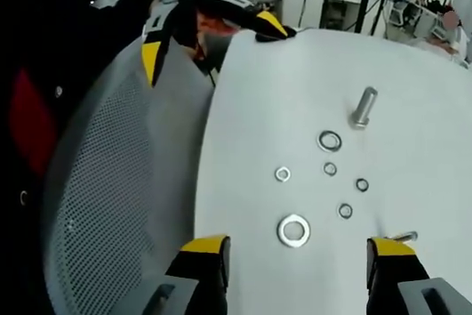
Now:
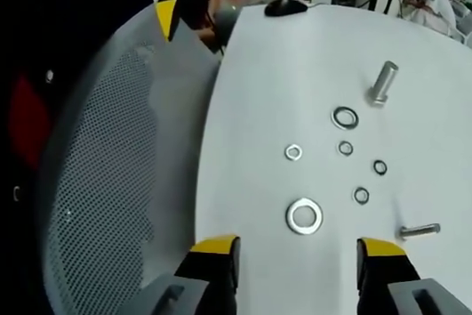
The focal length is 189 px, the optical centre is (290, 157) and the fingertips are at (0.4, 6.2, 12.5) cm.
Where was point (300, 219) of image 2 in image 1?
[290, 233]
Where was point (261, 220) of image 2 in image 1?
[255, 234]
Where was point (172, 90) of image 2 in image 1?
[170, 114]
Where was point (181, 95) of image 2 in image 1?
[178, 120]
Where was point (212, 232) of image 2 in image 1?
[204, 234]
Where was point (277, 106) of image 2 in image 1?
[267, 132]
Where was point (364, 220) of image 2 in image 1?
[348, 232]
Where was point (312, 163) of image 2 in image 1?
[300, 183]
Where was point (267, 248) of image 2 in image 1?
[260, 259]
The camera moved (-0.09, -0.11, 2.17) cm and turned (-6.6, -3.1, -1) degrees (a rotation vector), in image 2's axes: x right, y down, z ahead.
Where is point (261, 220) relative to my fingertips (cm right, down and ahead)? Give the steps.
Match in image 1: (255, 234)
Lens distortion: too large to triangulate
Depth ≈ 17.5 cm
Right of the camera ≈ -2.8 cm
Down from the camera ≈ 6.1 cm
Offset = (right, down, depth) − fingertips = (-2.8, 6.1, 17.5) − (0.4, 6.2, 12.5) = (-3.2, -0.1, 5.0) cm
Between the fingers? no
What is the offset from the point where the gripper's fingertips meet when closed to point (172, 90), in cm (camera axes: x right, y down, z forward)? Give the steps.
Match in image 1: (170, 114)
Lens distortion: too large to triangulate
Depth ≈ 19.0 cm
Right of the camera ≈ -14.5 cm
Down from the camera ≈ -8.3 cm
Offset = (right, down, depth) − fingertips = (-14.5, -8.3, 19.0) − (0.4, 6.2, 12.5) = (-14.9, -14.5, 6.5) cm
Between the fingers? no
